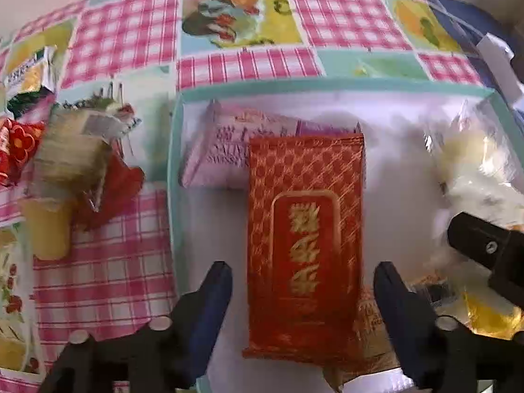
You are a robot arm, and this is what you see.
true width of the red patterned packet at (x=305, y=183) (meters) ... 0.052
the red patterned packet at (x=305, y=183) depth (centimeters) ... 13.7
